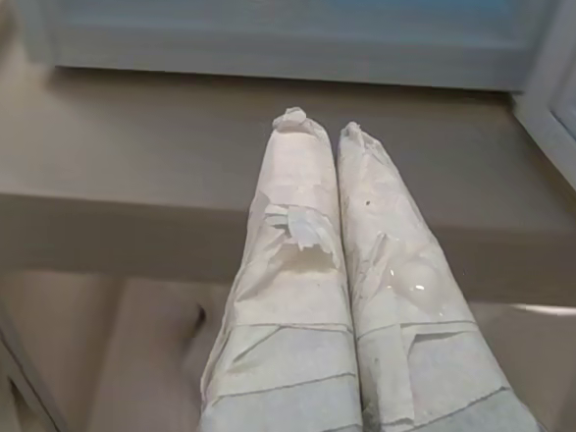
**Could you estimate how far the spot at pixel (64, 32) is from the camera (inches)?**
17.4 in

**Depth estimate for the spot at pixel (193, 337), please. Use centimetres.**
87.5 cm

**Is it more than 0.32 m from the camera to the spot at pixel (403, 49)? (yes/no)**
Yes

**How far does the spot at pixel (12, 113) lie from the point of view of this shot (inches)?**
17.8 in

